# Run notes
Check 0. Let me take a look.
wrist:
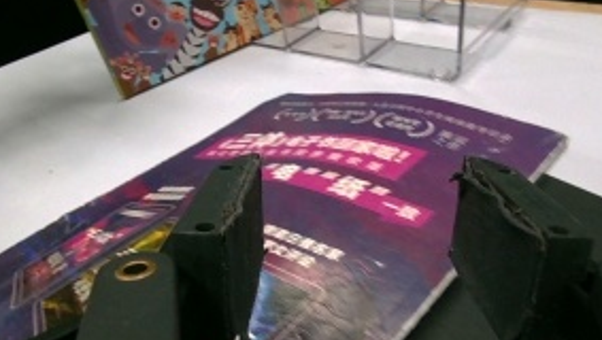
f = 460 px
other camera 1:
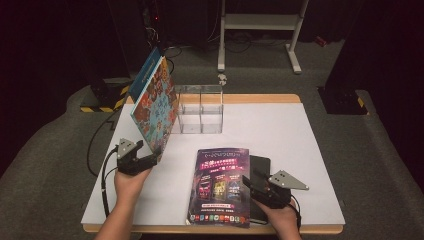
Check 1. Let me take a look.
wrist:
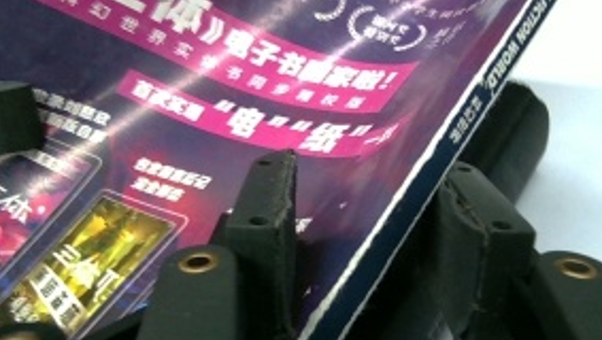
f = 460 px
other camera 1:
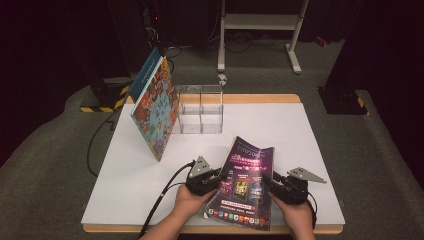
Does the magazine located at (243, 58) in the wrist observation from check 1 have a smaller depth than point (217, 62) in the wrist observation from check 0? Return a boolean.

True

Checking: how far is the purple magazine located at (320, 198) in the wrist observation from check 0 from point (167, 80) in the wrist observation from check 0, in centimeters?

26.7

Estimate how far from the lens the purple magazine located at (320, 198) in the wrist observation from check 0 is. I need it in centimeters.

17.9

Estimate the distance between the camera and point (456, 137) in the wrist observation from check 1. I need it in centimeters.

7.9

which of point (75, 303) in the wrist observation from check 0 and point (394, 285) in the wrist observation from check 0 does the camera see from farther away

point (75, 303) in the wrist observation from check 0

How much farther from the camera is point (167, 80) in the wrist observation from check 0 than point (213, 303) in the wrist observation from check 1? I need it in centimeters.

34.0

